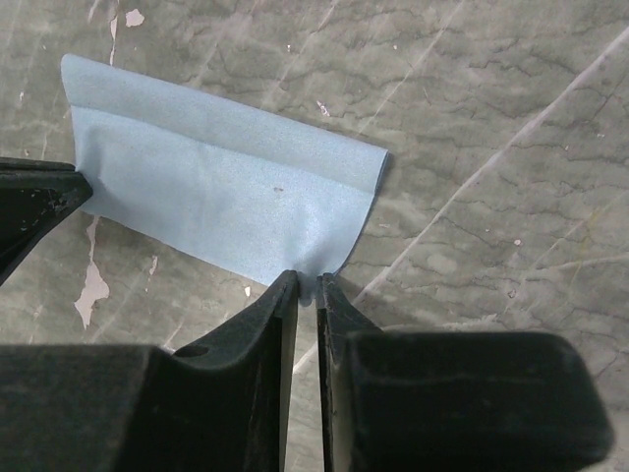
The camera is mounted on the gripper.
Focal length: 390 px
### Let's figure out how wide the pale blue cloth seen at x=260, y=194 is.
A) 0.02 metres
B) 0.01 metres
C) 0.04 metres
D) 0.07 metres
D)

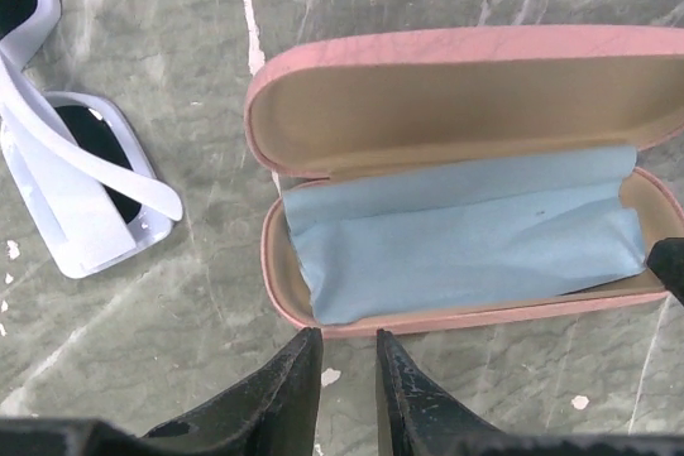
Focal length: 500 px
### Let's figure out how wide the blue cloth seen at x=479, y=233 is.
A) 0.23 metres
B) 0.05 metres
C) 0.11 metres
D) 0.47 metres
B)

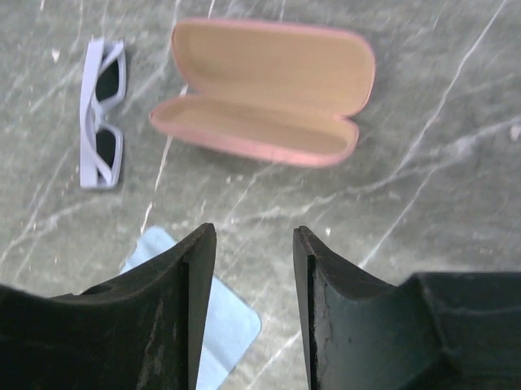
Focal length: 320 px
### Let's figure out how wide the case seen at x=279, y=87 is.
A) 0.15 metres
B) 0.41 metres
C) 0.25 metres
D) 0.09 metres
D)

